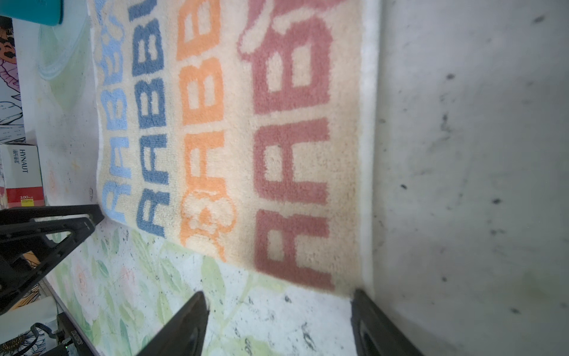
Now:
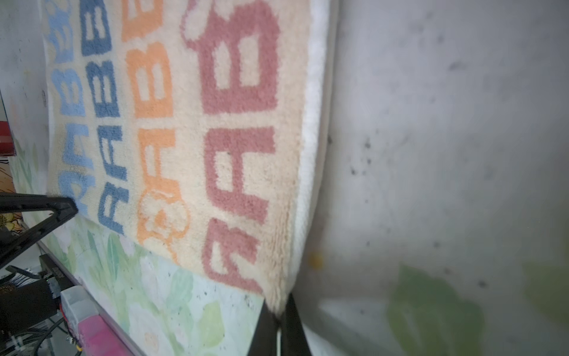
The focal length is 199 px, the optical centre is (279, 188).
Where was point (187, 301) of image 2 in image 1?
out of view
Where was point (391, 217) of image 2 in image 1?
out of view
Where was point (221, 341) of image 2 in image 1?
out of view
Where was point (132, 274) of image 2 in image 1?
out of view
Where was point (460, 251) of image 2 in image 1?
out of view
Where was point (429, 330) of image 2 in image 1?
out of view
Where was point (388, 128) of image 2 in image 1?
out of view
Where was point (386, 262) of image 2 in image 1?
out of view
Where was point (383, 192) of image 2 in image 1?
out of view
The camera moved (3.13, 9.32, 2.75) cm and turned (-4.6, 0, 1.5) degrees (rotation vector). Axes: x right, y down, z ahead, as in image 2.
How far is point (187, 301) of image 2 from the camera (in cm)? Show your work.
Same point in image 1: out of view, so can't triangulate
Estimated depth ≈ 14.6 cm
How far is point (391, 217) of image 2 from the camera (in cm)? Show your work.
Same point in image 1: out of view, so can't triangulate
Estimated depth ≈ 6.8 cm
